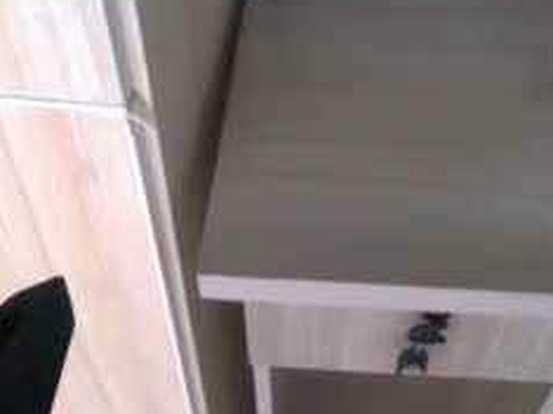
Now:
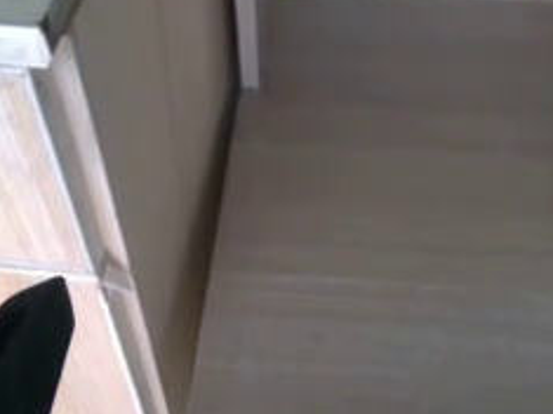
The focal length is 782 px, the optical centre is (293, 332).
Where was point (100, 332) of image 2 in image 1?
[125, 173]
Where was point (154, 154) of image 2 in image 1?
[173, 15]
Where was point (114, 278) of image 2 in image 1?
[139, 113]
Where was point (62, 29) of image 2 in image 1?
out of view
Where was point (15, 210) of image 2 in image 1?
[59, 38]
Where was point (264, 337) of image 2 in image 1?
[268, 194]
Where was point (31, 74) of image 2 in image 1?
out of view
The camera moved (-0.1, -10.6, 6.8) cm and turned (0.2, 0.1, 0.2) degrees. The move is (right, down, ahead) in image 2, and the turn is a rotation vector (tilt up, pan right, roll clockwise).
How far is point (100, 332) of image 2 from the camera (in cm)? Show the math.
Same point in image 1: (125, 173)
Lens distortion: small
Without the rotation = (125, 173) rotated by (-0.2, -0.1, -0.2) degrees = (123, 176)
Shift in y = 176 - 332 = -156 px
Pixels from centre = 176 - 332 = -156 px
Depth = (focal length * move down - pixels from centre * move ahead) / shift = (782 * (-10.6) - (-156) * 6.8) / (-156) = (-8289.2 - (-1060.8)) / (-156) = -7228.4 / (-156) = 46.3 cm
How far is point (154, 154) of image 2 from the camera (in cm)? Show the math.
Same point in image 1: (173, 15)
Lens distortion: small
Without the rotation = (173, 15) rotated by (-0.2, -0.1, -0.2) degrees = (171, 19)
Shift in y = 19 - 154 = -135 px
Pixels from centre = 19 - 332 = -313 px
Depth = (focal length * move down - pixels from centre * move ahead) / shift = (782 * (-10.6) - (-313) * 6.8) / (-135) = (-8289.2 - (-2128.4)) / (-135) = -6160.8 / (-135) = 45.6 cm
